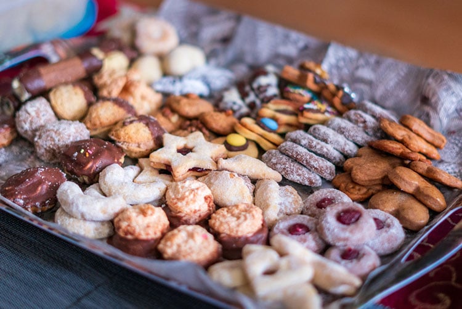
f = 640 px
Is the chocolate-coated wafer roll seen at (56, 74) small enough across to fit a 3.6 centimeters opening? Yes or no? yes
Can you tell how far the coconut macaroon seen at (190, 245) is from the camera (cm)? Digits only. 36.2
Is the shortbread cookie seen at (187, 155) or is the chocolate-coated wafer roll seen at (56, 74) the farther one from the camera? chocolate-coated wafer roll
